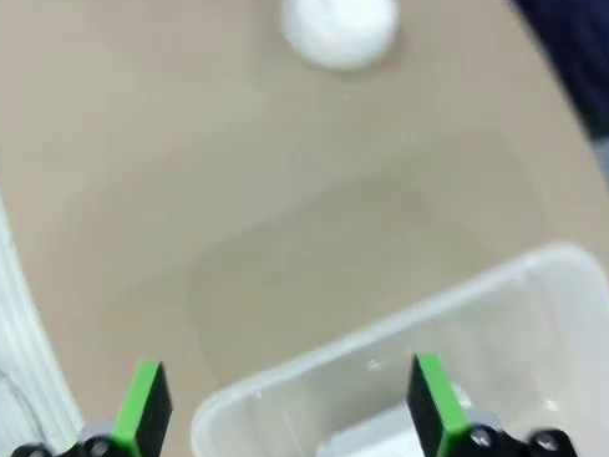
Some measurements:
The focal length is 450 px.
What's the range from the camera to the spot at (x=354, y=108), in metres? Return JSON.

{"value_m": 0.406}

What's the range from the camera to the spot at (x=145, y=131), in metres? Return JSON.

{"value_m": 0.429}

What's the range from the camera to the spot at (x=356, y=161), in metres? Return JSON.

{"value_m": 0.404}

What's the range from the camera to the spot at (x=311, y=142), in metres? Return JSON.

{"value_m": 0.409}

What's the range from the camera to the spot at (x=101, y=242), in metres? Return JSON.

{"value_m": 0.430}

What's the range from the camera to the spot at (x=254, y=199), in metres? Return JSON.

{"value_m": 0.413}

